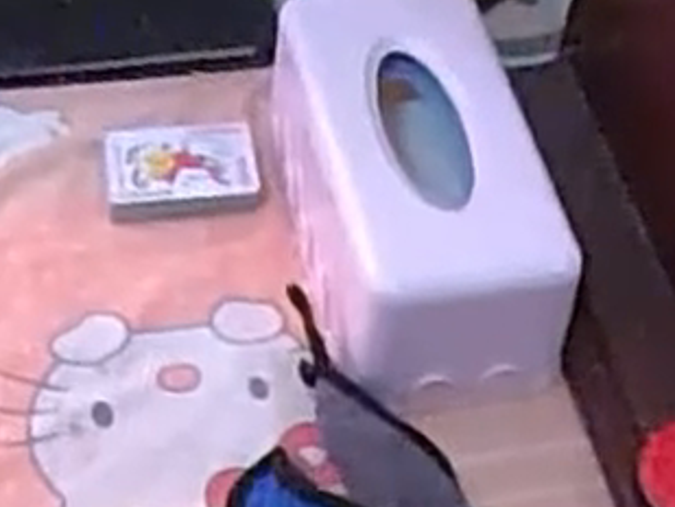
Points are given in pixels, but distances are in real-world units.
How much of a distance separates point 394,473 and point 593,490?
4.60 inches

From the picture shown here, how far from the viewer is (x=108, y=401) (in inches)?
33.84

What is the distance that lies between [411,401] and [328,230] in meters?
0.14

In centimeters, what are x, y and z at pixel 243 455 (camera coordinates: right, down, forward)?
(-5.0, 10.7, 83.8)

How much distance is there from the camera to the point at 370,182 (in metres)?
0.85

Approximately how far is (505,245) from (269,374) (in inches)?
5.99

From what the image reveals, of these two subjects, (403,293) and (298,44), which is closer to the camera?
(403,293)

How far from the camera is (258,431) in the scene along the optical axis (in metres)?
0.85

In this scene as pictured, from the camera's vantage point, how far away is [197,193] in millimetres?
941

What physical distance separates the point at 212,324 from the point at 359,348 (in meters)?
0.11

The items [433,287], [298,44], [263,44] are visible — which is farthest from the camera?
[263,44]

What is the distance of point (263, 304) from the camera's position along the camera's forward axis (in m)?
0.90

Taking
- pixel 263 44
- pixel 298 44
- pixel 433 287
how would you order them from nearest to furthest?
pixel 433 287 → pixel 298 44 → pixel 263 44

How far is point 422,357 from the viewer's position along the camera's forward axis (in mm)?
832

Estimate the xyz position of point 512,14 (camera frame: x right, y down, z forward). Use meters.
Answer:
(0.121, -0.165, 1.098)

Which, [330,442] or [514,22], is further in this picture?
[514,22]

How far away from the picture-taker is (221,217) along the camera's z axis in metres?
0.94

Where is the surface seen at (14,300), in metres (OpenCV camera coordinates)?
(-0.182, 0.027, 0.891)

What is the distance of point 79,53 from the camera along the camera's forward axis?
3.350ft

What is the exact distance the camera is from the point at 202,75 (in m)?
1.01

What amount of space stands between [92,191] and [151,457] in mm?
187

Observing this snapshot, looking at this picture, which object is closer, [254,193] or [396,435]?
[396,435]

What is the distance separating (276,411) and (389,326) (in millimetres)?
88
